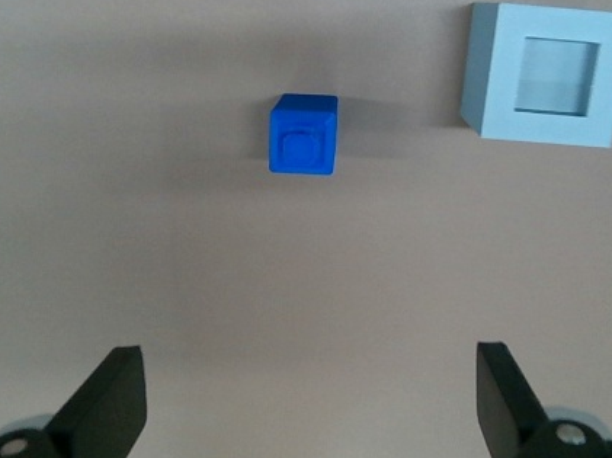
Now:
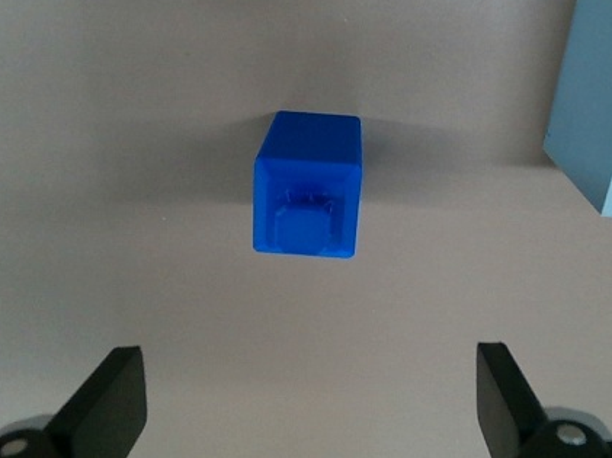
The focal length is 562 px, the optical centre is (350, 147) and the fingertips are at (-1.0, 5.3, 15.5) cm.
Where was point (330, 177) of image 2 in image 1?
[316, 121]
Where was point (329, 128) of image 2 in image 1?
[316, 98]
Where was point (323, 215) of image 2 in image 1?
[312, 140]
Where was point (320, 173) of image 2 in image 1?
[310, 118]
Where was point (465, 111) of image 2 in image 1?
[409, 91]
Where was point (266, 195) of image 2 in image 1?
[277, 133]
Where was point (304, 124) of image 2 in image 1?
[300, 96]
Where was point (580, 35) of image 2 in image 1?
[473, 36]
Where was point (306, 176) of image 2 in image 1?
[301, 120]
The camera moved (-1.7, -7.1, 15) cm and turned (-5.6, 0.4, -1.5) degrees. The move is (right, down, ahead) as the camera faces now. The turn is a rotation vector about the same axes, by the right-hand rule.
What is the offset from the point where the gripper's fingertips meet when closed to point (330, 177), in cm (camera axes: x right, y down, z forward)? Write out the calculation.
In image 1: (316, 121)
Lens distortion: small
Without the rotation = (316, 121) rotated by (5.6, -0.4, 1.5) degrees = (313, 65)
Disparity in y = 65 - 177 = -112 px
Pixels from centre = 65 - 147 = -82 px
Depth = (focal length × move down - pixels from centre × move ahead) / disparity = (562 × (-7.1) - (-82) × 15) / (-112) = (-3990.2 - (-1230)) / (-112) = -2760.2 / (-112) = 24.6 cm
Right of the camera = (x - centre x) × depth / focal length = (330 - 350) × 24.6 / 562 = -0.9 cm
Down from the camera = (y - centre y) × depth / focal length = (177 - 147) × 24.6 / 562 = 1.3 cm
From the fingertips = (right, down, depth) - fingertips = (-0.9, 1.3, 24.6) - (-1.0, 5.3, 15.5) = (0.1, -4.0, 9.1) cm
Between the fingers? no
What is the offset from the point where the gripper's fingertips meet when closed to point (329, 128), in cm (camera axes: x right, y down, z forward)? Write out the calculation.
In image 1: (316, 98)
Lens distortion: small
Without the rotation = (316, 98) rotated by (5.6, -0.4, 1.5) degrees = (314, 41)
Disparity in y = 41 - 128 = -87 px
Pixels from centre = 41 - 147 = -106 px
Depth = (focal length × move down - pixels from centre × move ahead) / disparity = (562 × (-7.1) - (-106) × 15) / (-87) = (-3990.2 - (-1590)) / (-87) = -2400.2 / (-87) = 27.6 cm
Right of the camera = (x - centre x) × depth / focal length = (329 - 350) × 27.6 / 562 = -1.0 cm
Down from the camera = (y - centre y) × depth / focal length = (128 - 147) × 27.6 / 562 = -0.9 cm
From the fingertips = (right, down, depth) - fingertips = (-1.0, -0.9, 27.6) - (-1.0, 5.3, 15.5) = (0.0, -6.2, 12.1) cm
Between the fingers? no
